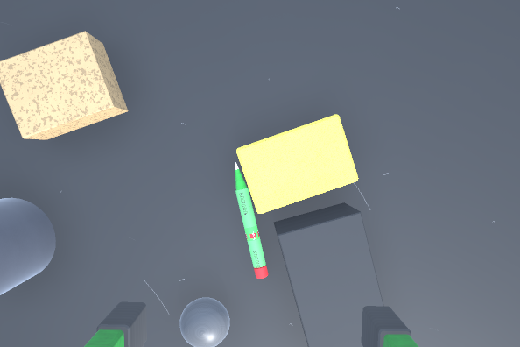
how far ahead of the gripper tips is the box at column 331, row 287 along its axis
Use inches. around 6.7 in
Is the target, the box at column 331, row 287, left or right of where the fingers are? right
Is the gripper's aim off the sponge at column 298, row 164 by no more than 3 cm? no
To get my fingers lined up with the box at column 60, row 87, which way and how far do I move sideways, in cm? 14.7 cm to the left
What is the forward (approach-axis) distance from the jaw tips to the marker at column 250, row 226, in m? around 0.217 m
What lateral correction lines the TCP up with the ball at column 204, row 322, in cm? 4.2 cm to the left
